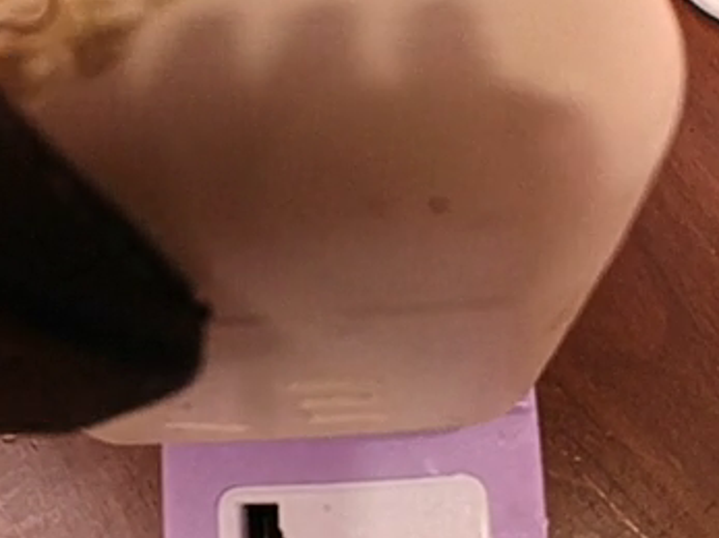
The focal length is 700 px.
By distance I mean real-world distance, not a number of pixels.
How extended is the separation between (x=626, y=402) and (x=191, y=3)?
14.5 cm

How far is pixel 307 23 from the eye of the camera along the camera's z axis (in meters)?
0.026

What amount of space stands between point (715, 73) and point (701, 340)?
0.088 m

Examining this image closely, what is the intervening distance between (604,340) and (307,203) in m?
0.141

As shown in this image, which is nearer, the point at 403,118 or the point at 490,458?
the point at 403,118

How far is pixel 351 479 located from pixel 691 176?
0.452 feet

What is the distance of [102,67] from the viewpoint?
0.027 metres

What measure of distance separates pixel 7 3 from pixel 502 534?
0.076 metres

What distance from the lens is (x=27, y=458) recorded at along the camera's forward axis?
5.74 inches

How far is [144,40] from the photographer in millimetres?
27

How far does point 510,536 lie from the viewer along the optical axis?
0.080 metres

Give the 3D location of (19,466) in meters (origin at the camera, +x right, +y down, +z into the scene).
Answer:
(-0.079, 0.045, 0.145)

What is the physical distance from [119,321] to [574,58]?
0.81 inches

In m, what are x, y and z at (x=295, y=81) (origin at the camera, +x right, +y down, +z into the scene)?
(-0.002, -0.007, 0.026)

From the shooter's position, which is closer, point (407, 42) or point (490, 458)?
point (407, 42)

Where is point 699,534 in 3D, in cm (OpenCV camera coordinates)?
(7.5, 5.8, 13.5)

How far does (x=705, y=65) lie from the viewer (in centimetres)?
19.1

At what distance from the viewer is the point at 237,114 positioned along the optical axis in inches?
1.03

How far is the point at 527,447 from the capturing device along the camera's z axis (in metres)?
0.084

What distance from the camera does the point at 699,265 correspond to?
16.3 centimetres

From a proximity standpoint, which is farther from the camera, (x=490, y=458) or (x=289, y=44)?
(x=490, y=458)
